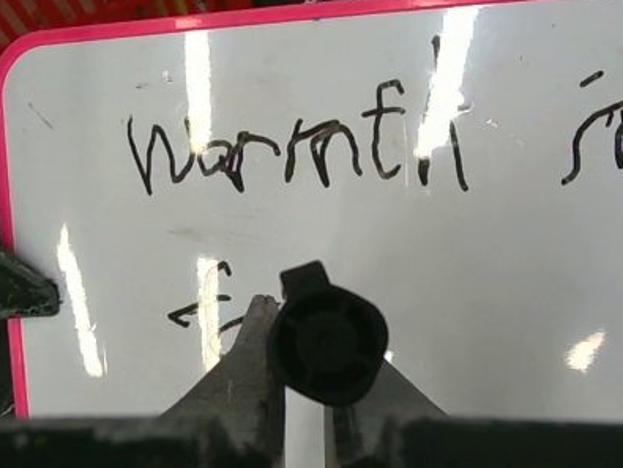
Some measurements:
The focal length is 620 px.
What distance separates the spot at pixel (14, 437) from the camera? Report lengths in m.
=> I'd say 0.04 m.
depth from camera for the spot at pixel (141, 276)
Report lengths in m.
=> 0.24 m or so.
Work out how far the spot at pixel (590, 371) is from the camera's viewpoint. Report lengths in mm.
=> The depth is 204 mm.
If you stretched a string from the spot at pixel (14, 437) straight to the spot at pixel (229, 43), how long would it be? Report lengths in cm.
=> approx 20 cm
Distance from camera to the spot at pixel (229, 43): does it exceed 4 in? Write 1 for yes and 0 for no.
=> 1
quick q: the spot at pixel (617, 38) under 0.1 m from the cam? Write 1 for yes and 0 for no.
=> 0
